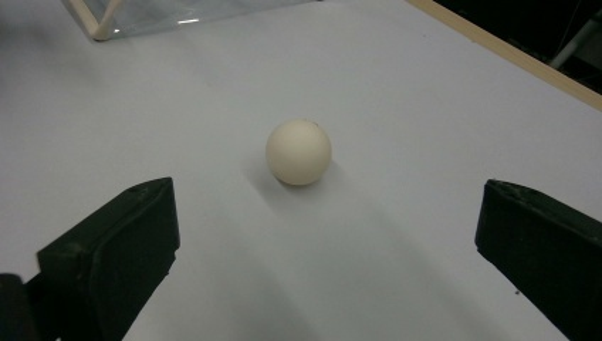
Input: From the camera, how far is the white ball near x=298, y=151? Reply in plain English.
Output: Approximately 170 mm.
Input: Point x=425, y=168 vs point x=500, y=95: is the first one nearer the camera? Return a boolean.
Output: true
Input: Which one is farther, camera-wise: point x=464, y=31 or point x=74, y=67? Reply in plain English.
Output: Point x=464, y=31, I'd say.
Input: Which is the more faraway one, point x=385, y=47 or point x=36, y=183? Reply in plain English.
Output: I'd go with point x=385, y=47.
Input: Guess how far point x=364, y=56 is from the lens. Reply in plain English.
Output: Approximately 299 mm.
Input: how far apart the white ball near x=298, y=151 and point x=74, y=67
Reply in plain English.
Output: roughly 195 mm
